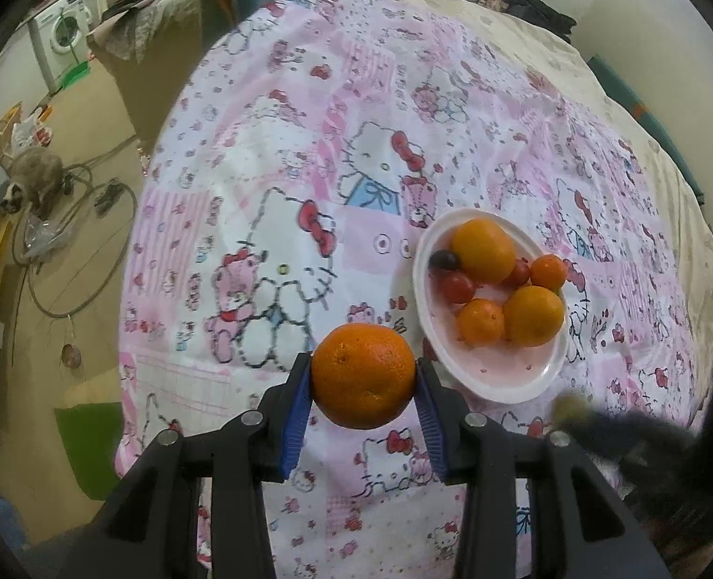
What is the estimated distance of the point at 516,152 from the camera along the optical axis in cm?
35.2

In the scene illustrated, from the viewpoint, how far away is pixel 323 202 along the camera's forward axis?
0.794 ft

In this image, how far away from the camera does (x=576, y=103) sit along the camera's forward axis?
1.858 ft

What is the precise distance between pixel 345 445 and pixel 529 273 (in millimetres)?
244

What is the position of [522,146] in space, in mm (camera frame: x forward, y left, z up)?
(359, -255, 222)

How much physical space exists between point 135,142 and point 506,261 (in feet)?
4.09

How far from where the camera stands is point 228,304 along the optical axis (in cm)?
19.7

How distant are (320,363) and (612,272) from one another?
0.46 meters

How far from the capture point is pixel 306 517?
0.514ft

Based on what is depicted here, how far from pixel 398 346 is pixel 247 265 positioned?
0.467 ft

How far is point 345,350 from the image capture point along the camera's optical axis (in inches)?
4.11

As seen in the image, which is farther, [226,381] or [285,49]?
[285,49]

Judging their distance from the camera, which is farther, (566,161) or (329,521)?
(566,161)

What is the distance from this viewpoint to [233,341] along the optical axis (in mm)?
188

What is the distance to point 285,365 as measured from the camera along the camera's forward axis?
0.616ft

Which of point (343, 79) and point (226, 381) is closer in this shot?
point (226, 381)

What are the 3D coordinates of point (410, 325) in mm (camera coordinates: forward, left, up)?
(239, -45, -30)

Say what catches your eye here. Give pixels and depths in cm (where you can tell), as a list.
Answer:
- washing machine [62,33]
- pink cartoon-print cloth [276,186]: 22.1 cm
- white plate [493,382]: 23.2 cm
